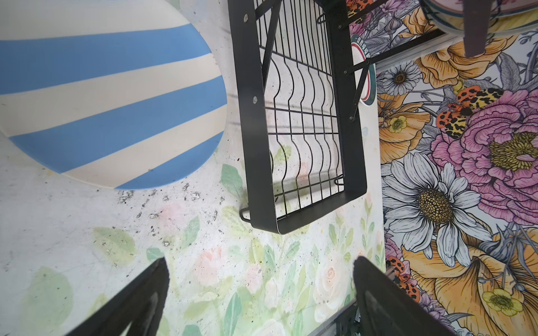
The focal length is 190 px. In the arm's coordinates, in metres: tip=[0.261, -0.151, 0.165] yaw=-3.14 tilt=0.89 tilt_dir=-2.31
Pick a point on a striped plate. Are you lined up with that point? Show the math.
Striped plate: at (113, 91)
Where the gripper would land if it went straight down: (170, 227)
Gap right in the picture ≈ -0.063 m
Gap up in the picture ≈ 0.129 m
Picture right, in the arm's axes = (cos(yaw), sin(yaw)) = (cos(-3.14), sin(-3.14)) = (-1.000, -0.002)
Picture up, in the arm's axes = (-sin(yaw), cos(yaw)) = (0.002, -1.000)
Move = gap right * picture right + gap up * picture up = -0.063 * (-1.000, -0.002) + 0.129 * (0.002, -1.000) = (0.063, -0.129) m
Target = tip + move = (0.261, -0.151) + (0.063, -0.129) = (0.324, -0.280) m
Distance to move = sqrt(0.063^2 + (-0.129)^2) = 0.144 m
Lined up (within 0.02 m)? 0.144 >= 0.02, so no
